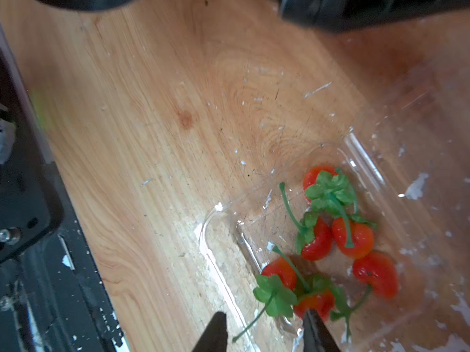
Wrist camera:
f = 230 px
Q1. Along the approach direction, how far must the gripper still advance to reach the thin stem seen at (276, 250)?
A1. 6.4 centimetres

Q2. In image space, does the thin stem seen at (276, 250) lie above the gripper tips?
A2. yes

